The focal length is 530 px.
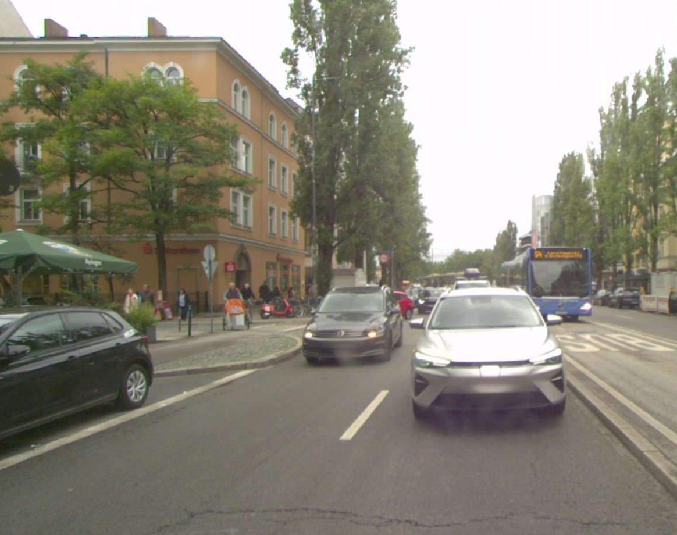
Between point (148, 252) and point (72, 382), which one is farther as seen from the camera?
point (148, 252)

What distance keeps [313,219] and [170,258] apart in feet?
29.8

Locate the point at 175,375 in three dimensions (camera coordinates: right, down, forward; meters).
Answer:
(-2.94, 2.10, 11.21)

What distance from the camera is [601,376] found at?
26.2ft

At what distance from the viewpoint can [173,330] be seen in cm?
2357

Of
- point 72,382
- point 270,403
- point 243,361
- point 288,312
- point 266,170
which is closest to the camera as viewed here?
point 72,382

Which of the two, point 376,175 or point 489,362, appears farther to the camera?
point 376,175

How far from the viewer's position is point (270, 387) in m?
9.80

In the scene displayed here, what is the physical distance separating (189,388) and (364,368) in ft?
10.5

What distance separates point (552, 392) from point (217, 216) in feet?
99.3

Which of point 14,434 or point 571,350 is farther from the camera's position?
point 571,350

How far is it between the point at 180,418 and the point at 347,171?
91.4 ft

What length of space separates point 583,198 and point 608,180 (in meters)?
18.1

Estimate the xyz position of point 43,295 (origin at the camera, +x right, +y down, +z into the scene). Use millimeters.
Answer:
(-17602, 1858, 38767)

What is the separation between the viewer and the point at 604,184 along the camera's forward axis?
5143 centimetres

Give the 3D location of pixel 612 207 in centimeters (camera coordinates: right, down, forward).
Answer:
(3122, -706, 5547)

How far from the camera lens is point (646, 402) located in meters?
6.03

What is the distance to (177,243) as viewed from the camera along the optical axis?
36418 mm

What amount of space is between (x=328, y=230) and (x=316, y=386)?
2589 cm

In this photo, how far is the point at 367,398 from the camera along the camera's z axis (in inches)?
327

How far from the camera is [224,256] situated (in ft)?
119

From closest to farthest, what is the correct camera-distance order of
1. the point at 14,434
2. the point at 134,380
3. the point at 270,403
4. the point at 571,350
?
the point at 14,434 → the point at 134,380 → the point at 270,403 → the point at 571,350

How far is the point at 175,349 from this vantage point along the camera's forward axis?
51.0 ft
